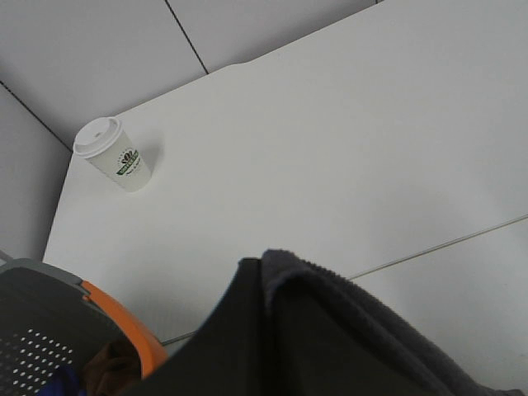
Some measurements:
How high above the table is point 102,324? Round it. About 0.07 m
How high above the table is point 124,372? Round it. About 0.07 m
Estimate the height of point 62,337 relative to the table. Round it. About 0.08 m
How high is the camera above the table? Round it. About 0.43 m
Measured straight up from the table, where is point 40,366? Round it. About 0.08 m
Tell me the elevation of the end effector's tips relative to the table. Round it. About 0.33 m
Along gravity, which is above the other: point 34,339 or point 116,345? Point 34,339
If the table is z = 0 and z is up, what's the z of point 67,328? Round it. About 0.08 m
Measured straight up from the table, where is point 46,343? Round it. About 0.09 m
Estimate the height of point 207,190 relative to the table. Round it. About 0.00 m
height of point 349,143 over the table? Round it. About 0.00 m
